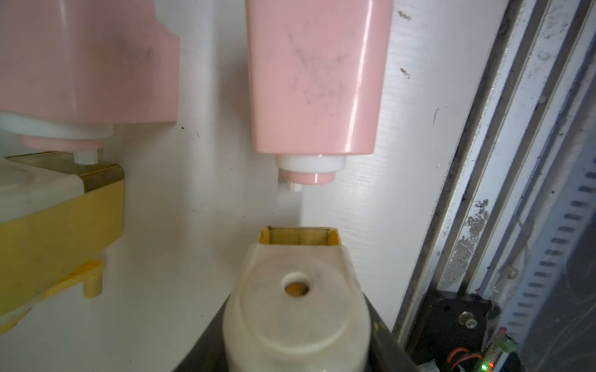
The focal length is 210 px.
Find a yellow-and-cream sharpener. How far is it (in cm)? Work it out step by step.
Pixel: (297, 305)
Opposite edges: (228, 299), (364, 299)
Apparent span = 364 - 228 = 136 px
Real span ≈ 4.5 cm
Distance = focal length · real span / apparent span = 210 · 4.5 / 136 = 6.9 cm
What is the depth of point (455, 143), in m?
0.163
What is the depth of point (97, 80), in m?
0.083
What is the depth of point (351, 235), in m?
0.179
